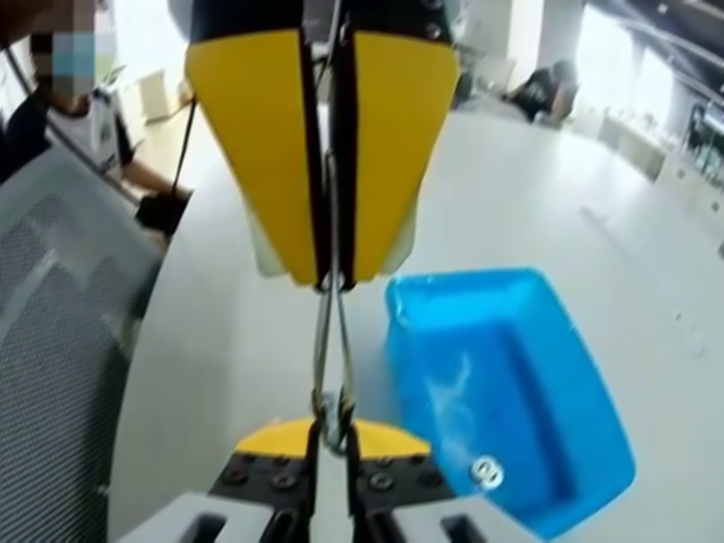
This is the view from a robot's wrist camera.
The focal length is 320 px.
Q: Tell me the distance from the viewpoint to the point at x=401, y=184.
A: Its depth is about 0.053 m.
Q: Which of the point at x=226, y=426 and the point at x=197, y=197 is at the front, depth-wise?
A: The point at x=226, y=426.
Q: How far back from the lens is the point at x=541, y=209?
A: Estimated at 0.387 m.
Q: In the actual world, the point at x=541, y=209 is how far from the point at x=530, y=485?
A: I'd say 0.355 m.
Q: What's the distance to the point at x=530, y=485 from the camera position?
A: 0.143 m from the camera.
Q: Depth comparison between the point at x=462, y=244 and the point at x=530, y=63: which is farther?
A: The point at x=530, y=63 is further away.
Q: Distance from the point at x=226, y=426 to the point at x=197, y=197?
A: Roughly 0.292 m.
